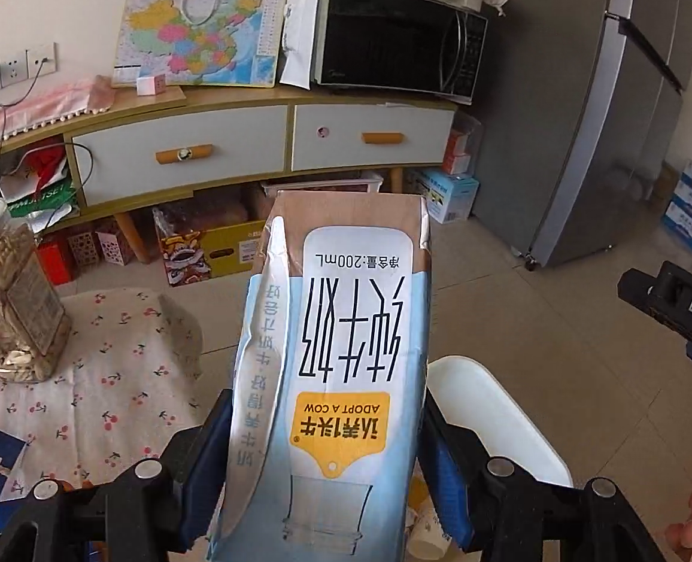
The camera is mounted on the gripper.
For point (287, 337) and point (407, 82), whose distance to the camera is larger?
Point (407, 82).
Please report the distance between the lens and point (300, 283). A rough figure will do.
4 inches.
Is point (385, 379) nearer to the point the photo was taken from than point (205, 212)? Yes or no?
Yes.
